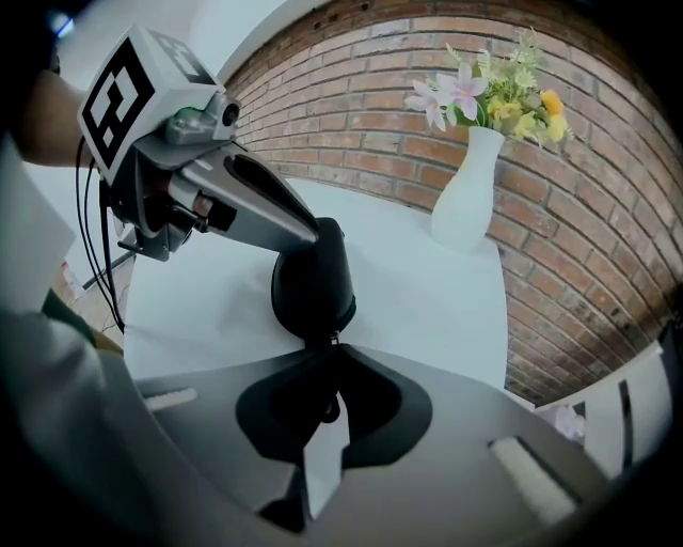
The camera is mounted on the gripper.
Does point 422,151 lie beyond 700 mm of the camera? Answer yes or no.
no
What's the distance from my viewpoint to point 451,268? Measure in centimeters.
approx. 21.8 cm
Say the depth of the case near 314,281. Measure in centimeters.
approx. 13.0 cm
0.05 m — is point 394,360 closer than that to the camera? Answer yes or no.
no
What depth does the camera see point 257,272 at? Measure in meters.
approx. 0.194 m
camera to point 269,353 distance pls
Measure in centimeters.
approx. 12.2 cm
